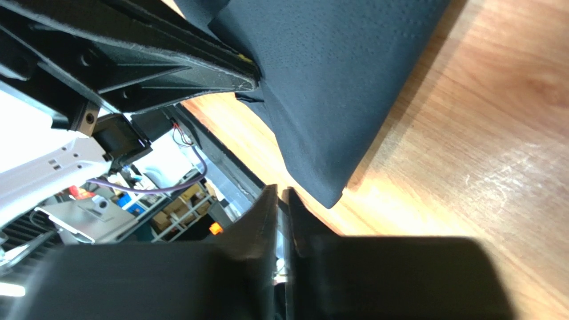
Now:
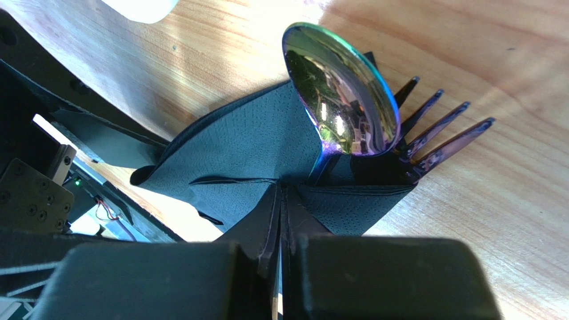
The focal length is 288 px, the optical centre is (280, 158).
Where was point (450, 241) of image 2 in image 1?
on the gripper
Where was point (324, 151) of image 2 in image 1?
out of view
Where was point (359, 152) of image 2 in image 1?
out of view
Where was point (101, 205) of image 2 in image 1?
[176, 129]
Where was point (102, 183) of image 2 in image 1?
[173, 101]
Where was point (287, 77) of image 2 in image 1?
out of view
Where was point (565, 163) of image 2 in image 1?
out of view
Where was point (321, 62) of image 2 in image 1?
out of view
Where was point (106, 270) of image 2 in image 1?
on the gripper
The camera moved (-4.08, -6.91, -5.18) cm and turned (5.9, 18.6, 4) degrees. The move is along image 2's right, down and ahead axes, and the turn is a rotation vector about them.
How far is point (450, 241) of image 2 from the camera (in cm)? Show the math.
In image 1: it moves with the camera, so can't triangulate
Depth by eye ≈ 3.4 cm
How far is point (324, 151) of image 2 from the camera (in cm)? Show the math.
In image 1: out of view, so can't triangulate
Depth by eye ≈ 11.1 cm
